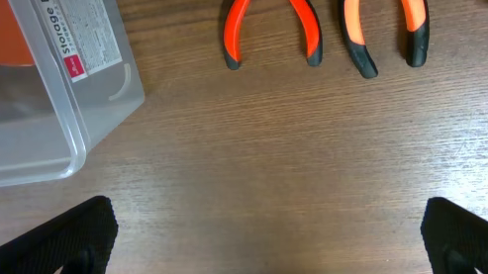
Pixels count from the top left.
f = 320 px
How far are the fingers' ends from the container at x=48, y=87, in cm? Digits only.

14.4

